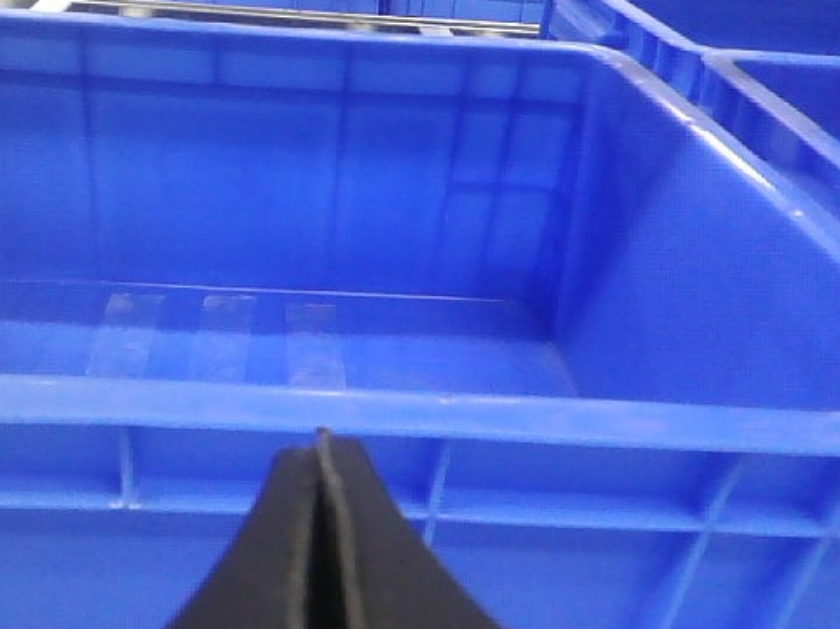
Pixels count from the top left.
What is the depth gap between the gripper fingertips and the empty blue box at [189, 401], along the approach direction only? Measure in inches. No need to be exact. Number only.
2
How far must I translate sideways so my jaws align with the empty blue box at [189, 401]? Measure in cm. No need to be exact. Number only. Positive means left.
+3
